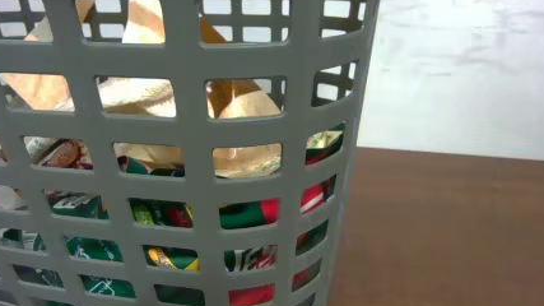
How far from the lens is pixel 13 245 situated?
18.5 cm

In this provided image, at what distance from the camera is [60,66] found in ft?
0.424

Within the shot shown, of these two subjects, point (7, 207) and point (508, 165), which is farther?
point (508, 165)

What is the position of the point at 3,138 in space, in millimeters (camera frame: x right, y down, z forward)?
(-95, -5, 149)

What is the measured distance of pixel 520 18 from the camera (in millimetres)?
509

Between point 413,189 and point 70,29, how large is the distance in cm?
44.9

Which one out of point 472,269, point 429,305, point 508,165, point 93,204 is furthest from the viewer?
point 508,165

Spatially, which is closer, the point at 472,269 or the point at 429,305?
the point at 429,305

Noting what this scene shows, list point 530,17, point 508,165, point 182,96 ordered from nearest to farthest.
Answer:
point 182,96 < point 530,17 < point 508,165

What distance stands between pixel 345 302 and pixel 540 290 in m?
0.169

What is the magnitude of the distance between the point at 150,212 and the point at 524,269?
1.149ft

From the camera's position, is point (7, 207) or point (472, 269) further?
point (472, 269)

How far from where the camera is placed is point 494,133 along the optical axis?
0.571 m

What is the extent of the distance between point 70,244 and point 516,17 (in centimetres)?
55.0

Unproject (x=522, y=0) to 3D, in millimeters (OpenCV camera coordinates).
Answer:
(303, -183, 501)

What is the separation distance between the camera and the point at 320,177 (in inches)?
6.14

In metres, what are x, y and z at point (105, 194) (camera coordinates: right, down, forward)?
(-0.061, 0.015, 0.153)

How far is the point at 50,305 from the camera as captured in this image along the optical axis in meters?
0.202

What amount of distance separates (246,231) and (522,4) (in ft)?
1.686

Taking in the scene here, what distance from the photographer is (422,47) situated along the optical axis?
21.57 inches

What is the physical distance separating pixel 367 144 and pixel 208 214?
0.500m

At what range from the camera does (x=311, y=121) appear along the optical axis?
0.138 meters

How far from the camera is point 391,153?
0.595m
